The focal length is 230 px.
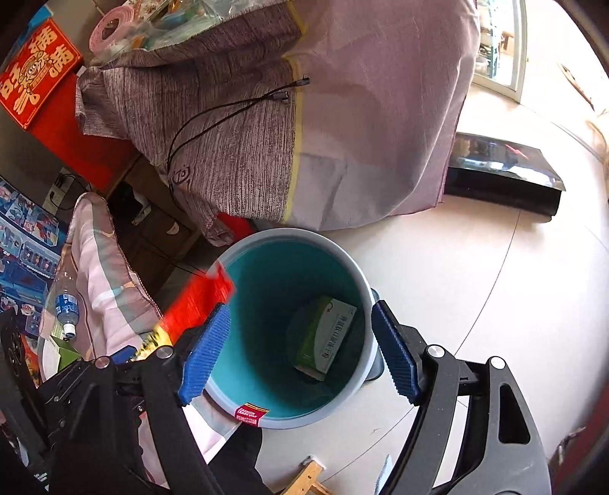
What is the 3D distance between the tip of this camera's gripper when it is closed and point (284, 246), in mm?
171

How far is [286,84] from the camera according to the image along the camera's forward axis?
13.37 inches

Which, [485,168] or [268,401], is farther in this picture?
[485,168]

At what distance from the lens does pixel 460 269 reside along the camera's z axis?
560 mm

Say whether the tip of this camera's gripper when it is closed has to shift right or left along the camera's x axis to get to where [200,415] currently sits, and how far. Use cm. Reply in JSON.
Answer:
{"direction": "left", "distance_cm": 11.7}

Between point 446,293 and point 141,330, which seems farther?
point 446,293

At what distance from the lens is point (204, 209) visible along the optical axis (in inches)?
13.07

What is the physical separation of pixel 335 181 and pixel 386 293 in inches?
15.43

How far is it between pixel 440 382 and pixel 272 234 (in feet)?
0.82

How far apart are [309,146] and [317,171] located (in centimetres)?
4.2

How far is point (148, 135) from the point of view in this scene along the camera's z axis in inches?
15.19

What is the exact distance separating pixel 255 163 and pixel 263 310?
0.825 ft

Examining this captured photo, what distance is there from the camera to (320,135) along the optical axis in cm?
32.0

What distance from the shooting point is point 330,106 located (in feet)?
1.06

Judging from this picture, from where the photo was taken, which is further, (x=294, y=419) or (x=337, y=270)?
(x=337, y=270)

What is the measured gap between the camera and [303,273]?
37.0 cm

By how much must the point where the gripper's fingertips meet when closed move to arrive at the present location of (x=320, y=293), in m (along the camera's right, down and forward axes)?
(0.037, 0.058, 0.319)

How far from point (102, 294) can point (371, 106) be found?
0.53 metres

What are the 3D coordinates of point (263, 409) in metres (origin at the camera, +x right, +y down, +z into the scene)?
(-0.045, 0.194, 0.224)

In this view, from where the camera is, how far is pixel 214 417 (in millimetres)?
206

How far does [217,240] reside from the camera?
0.39 metres

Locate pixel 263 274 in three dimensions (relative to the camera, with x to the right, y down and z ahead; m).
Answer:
(-0.057, 0.046, 0.354)

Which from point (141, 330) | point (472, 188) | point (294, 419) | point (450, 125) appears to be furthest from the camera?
point (472, 188)

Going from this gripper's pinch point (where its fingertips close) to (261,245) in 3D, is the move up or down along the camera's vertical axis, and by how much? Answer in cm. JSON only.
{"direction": "up", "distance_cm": 3.6}

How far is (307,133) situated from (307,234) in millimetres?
159

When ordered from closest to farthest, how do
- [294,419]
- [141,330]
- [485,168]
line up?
[294,419], [141,330], [485,168]

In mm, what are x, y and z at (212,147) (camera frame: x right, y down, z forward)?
(-142, -156, 331)
